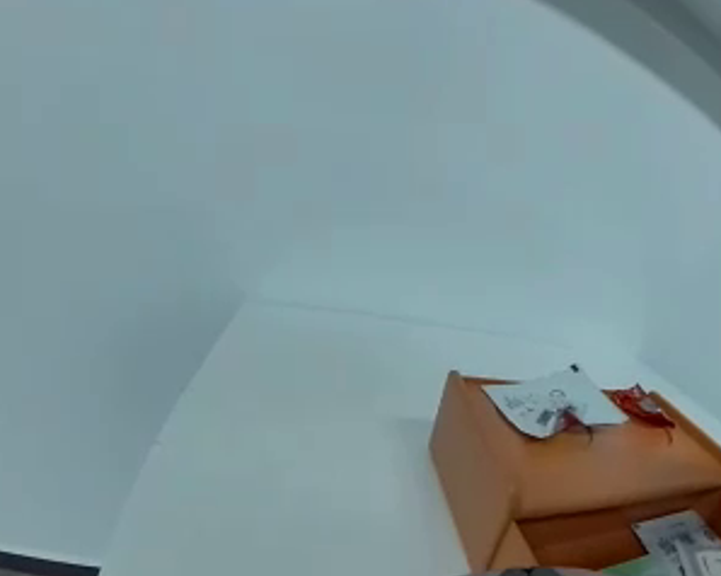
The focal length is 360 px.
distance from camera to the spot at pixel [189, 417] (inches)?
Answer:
12.6 inches
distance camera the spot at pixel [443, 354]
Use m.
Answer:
0.515 meters
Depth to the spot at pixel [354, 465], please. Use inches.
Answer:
11.0 inches
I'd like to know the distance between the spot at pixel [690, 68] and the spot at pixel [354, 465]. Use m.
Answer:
0.878 meters
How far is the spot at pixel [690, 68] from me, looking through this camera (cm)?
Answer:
50.3 centimeters
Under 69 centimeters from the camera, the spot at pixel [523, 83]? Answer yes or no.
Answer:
yes
